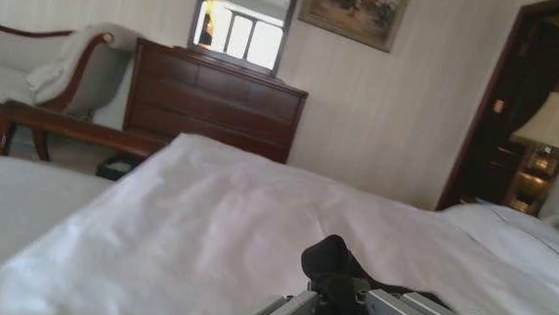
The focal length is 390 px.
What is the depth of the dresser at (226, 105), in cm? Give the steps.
Physical span ≈ 112.7 cm
Edges: (132, 84), (297, 122)
Span in the image = √((297 − 132)² + (122 − 84)²) = 169 px
Distance from the camera = focal length × physical span / span in the image = 390 × 112.7 / 169 = 260.1 cm
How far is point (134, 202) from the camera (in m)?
0.687
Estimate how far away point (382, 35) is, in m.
3.135
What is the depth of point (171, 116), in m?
2.629
